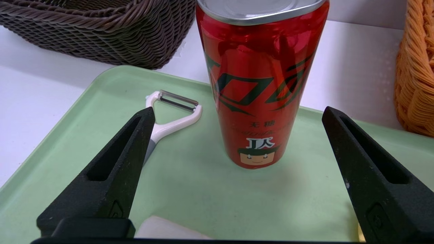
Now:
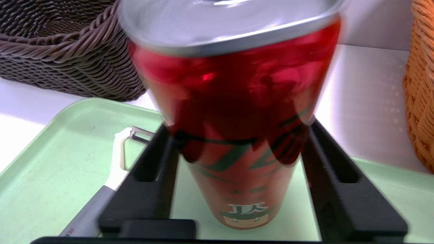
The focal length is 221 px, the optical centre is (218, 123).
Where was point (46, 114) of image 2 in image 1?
[82, 80]
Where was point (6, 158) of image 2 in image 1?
[55, 114]
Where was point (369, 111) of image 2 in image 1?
[363, 82]
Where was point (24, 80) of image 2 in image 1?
[60, 49]
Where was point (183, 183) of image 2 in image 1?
[205, 136]
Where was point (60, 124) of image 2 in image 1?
[97, 88]
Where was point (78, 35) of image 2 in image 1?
[124, 9]
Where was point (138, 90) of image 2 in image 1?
[163, 60]
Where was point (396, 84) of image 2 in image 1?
[390, 60]
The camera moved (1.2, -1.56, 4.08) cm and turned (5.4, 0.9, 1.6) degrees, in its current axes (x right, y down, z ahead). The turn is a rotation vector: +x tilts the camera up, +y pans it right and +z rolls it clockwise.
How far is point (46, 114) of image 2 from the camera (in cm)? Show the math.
Match in image 1: (82, 80)
Lens distortion: small
With the camera's turn undone = (82, 80) rotated by (-5.4, -0.9, -1.6) degrees = (78, 105)
Disparity in x = 78 - 46 = 32 px
Pixels from centre = 78 - 218 = -140 px
Depth = (focal length · move right - pixels from centre · move ahead) / disparity = (221 · 1.2 - (-140) · 4.08) / 32 = (265.2 - (-571.2)) / 32 = 836.4 / 32 = 26.1 cm
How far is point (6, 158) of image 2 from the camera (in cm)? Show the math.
Match in image 1: (55, 114)
Lens distortion: small
With the camera's turn undone = (55, 114) rotated by (-5.4, -0.9, -1.6) degrees = (49, 140)
Disparity in x = 49 - 6 = 43 px
Pixels from centre = 49 - 218 = -169 px
Depth = (focal length · move right - pixels from centre · move ahead) / disparity = (221 · 1.2 - (-169) · 4.08) / 43 = (265.2 - (-689.52)) / 43 = 954.72 / 43 = 22.2 cm
